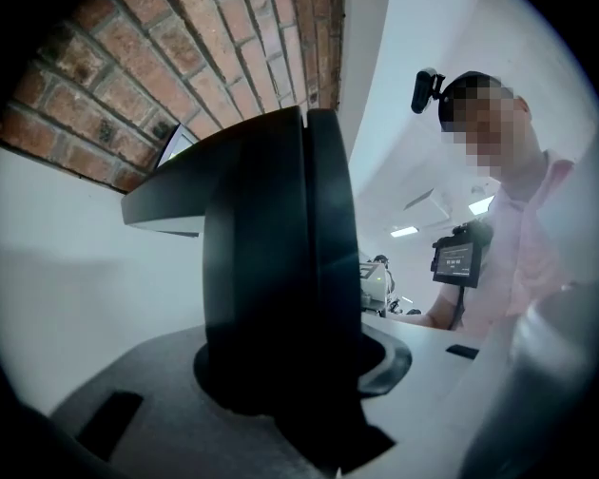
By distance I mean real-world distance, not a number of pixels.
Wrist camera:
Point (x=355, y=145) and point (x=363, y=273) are 63.9 cm apart.
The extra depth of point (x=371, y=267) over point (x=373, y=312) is 5.8 cm.
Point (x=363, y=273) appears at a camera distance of 21.6 cm.
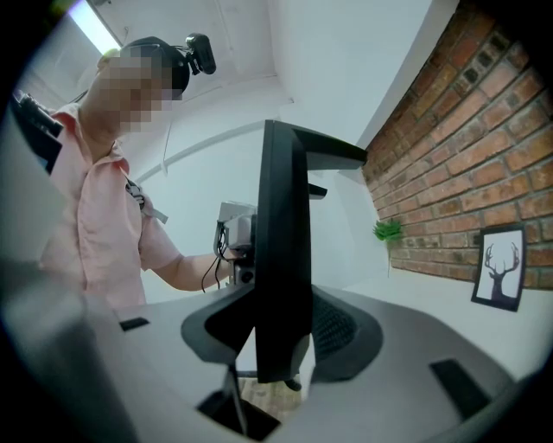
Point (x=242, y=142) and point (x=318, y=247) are 104.5 cm apart.
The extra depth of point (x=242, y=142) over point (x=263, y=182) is 91.1 cm.
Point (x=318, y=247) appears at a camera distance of 78.3 cm.
